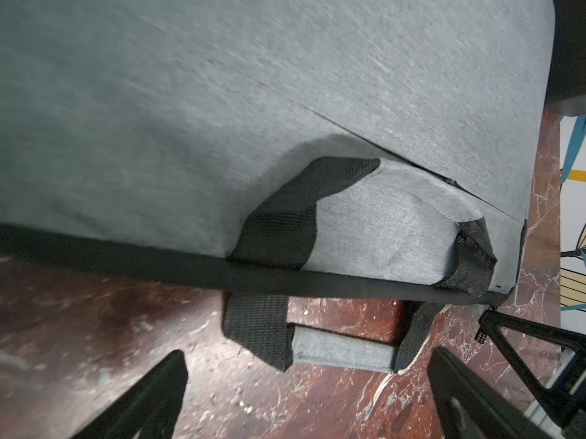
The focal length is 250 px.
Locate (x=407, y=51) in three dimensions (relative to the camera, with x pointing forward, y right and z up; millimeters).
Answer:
(132, 64, 87)

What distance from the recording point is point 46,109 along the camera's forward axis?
7.9 cm

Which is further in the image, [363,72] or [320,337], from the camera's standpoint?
[320,337]

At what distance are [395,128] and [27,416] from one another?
7.97 inches

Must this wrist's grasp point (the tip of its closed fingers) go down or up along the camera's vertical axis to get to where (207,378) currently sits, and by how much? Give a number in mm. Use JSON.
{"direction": "down", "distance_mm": 29}

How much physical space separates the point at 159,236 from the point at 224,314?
58 millimetres

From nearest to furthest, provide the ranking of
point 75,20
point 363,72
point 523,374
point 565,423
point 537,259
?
point 75,20, point 363,72, point 565,423, point 523,374, point 537,259

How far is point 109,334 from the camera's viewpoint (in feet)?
0.38

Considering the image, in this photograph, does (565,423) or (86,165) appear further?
(565,423)

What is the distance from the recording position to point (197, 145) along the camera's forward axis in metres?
0.10

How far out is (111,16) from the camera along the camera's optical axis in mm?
82

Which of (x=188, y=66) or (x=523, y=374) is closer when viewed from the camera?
(x=188, y=66)

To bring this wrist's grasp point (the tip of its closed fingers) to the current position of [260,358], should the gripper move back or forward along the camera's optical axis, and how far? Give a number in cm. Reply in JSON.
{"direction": "forward", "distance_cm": 4.4}

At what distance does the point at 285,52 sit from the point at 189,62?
38mm

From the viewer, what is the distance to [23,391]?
10.3cm

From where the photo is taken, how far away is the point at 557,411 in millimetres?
160

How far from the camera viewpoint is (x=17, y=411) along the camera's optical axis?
103 millimetres

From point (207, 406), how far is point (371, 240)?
0.12 m

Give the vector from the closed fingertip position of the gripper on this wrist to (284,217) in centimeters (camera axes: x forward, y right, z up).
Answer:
(1.6, -0.9, 5.1)

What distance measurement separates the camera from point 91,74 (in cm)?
8.2

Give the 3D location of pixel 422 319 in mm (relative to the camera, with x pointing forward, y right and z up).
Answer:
(195, 107, -77)

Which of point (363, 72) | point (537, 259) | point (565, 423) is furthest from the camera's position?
point (537, 259)

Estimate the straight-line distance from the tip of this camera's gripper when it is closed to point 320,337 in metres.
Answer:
0.07

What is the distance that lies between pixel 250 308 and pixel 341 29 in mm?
136

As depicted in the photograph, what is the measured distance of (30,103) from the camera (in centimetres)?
7.7

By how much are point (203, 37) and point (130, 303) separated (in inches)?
4.31

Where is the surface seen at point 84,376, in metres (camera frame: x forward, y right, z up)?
(0.111, -0.089, -0.063)
